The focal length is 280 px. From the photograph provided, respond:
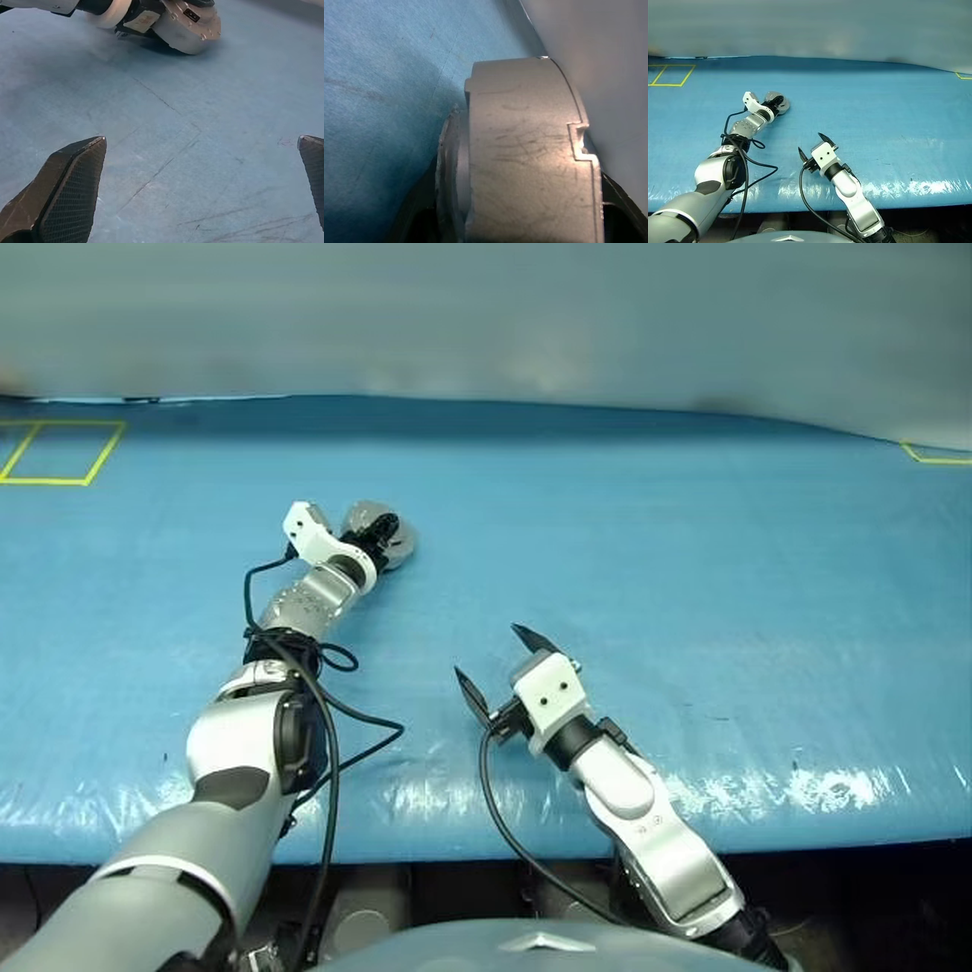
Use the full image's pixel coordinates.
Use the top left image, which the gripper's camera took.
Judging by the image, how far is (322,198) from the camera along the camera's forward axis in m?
0.088

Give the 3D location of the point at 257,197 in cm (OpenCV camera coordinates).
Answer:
(6.0, 4.7, 17.6)

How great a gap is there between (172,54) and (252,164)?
0.515 ft

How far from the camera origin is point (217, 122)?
238 mm

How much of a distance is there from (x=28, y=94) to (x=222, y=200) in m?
0.167

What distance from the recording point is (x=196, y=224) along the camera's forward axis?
15.7 cm

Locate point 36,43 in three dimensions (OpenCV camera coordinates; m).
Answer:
(-0.128, -0.080, 0.290)

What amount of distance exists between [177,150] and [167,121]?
33 mm

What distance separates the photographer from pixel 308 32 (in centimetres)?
40.5

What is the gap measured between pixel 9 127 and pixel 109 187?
0.085m

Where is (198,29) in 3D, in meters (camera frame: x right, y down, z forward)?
(0.038, -0.094, 0.288)

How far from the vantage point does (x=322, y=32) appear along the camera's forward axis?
41.1 cm

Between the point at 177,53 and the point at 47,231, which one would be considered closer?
the point at 47,231

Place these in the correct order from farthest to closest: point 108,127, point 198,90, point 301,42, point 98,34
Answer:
point 301,42
point 98,34
point 198,90
point 108,127

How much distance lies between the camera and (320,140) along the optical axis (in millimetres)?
92

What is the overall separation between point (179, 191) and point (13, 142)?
0.364 feet

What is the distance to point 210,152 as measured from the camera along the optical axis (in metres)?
0.208

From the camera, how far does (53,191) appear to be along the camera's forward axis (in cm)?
6.9

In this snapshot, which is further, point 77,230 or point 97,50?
point 97,50

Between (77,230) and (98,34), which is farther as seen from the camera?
(98,34)

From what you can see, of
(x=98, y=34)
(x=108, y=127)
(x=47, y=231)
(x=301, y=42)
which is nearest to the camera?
(x=47, y=231)

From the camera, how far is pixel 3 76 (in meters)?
0.240

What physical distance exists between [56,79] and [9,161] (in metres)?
0.095
